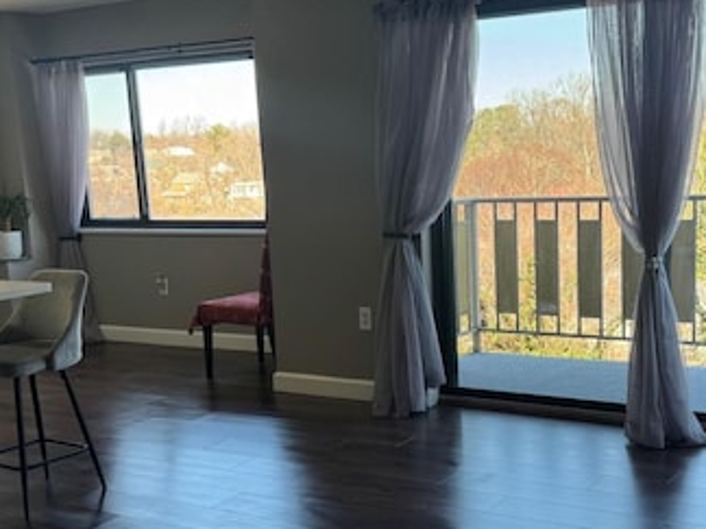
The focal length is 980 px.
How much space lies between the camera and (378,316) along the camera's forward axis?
5417 mm

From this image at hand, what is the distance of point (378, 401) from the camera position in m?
5.27

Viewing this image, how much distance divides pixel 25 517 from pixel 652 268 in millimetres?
2908

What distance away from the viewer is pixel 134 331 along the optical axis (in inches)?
307

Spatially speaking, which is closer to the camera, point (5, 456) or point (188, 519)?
point (188, 519)

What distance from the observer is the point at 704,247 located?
5.21 metres

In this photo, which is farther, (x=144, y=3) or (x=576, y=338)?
(x=144, y=3)

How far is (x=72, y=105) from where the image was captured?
7.65m

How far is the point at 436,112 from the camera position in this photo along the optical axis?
5059mm

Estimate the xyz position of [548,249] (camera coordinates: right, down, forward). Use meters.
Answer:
(1.12, -0.09, 5.61)

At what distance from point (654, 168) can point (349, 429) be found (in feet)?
6.53

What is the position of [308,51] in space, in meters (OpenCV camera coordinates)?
(-0.24, -1.18, 5.59)

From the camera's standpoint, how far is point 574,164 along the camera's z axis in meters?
5.21

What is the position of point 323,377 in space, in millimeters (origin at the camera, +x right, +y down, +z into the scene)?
(-169, 667, 5771)

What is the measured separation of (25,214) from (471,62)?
4.24m

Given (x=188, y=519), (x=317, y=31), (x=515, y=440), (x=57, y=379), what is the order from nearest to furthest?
(x=188, y=519), (x=515, y=440), (x=317, y=31), (x=57, y=379)

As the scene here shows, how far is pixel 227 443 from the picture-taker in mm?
4895

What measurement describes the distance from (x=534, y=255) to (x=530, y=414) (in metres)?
1.02

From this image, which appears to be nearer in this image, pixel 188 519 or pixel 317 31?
pixel 188 519

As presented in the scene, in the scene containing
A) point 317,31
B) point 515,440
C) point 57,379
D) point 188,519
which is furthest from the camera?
point 57,379

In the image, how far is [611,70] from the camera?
4.50 m

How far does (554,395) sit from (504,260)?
36.7 inches

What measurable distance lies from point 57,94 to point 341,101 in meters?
3.09
